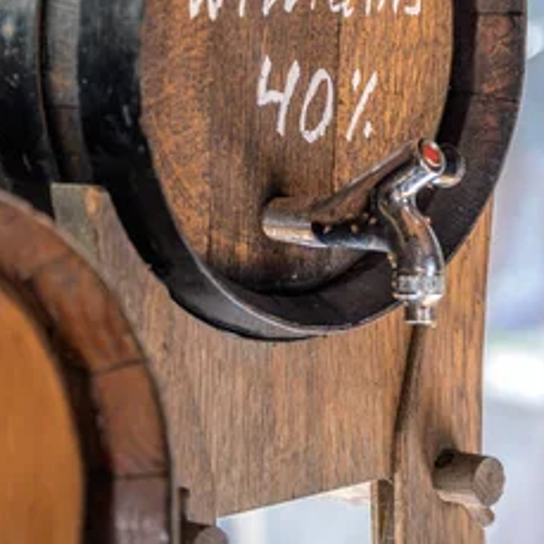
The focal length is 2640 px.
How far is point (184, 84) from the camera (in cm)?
107.9
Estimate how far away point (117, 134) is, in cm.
104.9
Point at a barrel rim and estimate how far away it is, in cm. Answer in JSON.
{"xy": [127, 22], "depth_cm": 103.5}
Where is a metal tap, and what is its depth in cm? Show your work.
Position in the image: (381, 222)
Edge pixels: (267, 210), (433, 229)
Size in the image = √((433 - 267)² + (229 - 210)²) = 167 px
Physical size ≈ 7.1 cm
Depth = focal length · physical size / size in the image = 2640 · 7.1 / 167 = 112.2 cm
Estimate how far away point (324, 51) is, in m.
1.145
